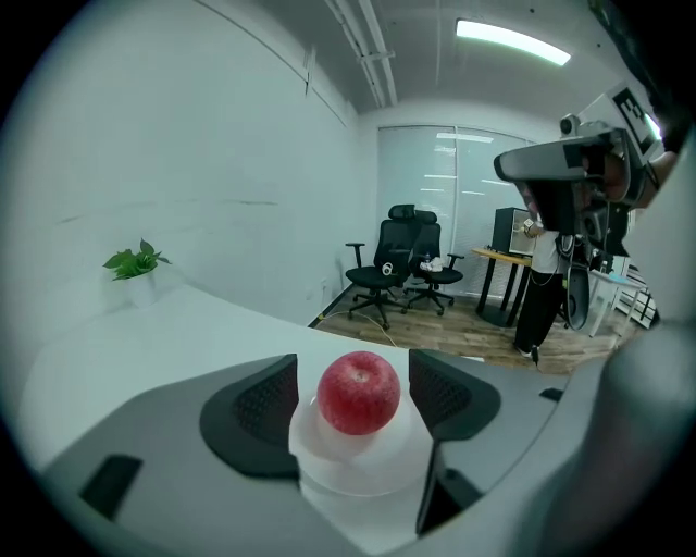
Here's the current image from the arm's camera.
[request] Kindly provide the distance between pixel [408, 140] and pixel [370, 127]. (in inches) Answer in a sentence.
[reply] Pixel [370, 127] lies at a distance from pixel [408, 140] of about 22.0 in.
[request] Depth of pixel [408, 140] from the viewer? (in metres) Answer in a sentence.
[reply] In camera coordinates, pixel [408, 140] has a depth of 1.774 m.
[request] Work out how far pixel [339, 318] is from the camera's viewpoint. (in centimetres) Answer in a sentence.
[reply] Relative to the camera, pixel [339, 318] sits at a depth of 160.2 cm.
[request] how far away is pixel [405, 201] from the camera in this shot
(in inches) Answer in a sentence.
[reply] The z-distance from the camera to pixel [405, 201] is 80.8 in.
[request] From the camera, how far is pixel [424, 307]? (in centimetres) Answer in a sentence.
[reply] Seen from the camera, pixel [424, 307] lies at a depth of 180.4 cm.
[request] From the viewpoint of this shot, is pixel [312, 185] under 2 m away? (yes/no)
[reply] Yes.
